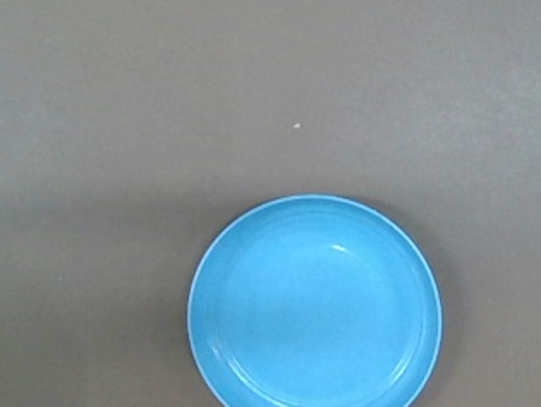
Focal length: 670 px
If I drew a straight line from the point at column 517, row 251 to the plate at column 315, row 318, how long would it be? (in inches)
6.7 inches
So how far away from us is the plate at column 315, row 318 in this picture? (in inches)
20.8 inches
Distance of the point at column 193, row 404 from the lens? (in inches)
21.9 inches
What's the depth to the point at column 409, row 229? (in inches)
20.3 inches
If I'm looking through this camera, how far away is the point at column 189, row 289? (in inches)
21.7 inches
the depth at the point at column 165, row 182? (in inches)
21.7 inches
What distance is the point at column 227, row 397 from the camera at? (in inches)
20.8 inches
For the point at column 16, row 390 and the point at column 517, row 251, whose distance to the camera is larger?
The point at column 16, row 390
